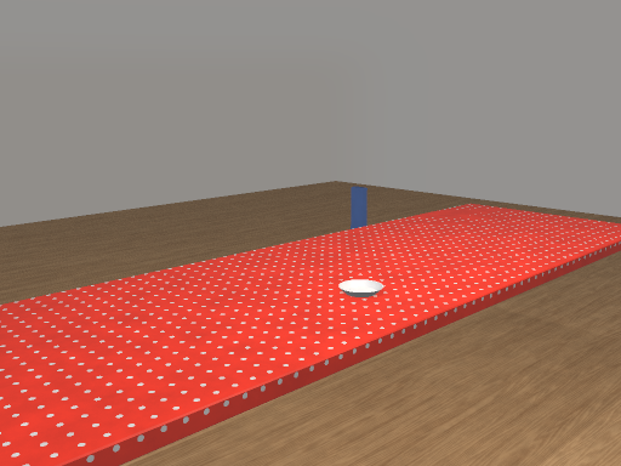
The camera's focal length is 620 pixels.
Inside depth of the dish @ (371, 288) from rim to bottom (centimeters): 1.1
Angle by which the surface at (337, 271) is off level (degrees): 0
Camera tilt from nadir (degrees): 78
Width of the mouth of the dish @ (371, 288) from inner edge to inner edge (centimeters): 8.0
